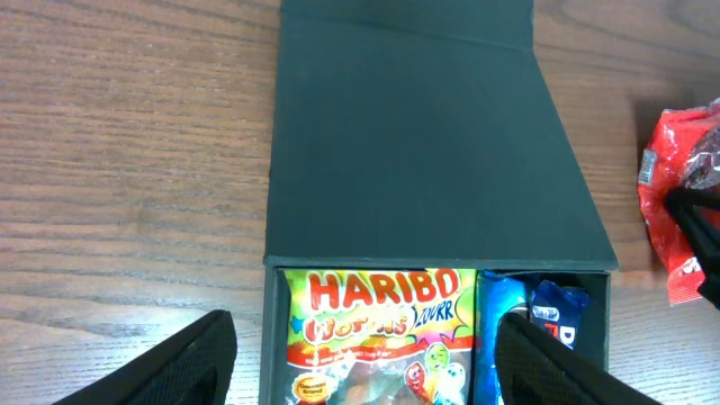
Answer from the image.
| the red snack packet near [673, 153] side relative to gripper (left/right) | right |
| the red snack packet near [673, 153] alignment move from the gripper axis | 0.251 m to the right; 0.021 m down |
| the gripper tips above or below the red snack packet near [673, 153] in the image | below |
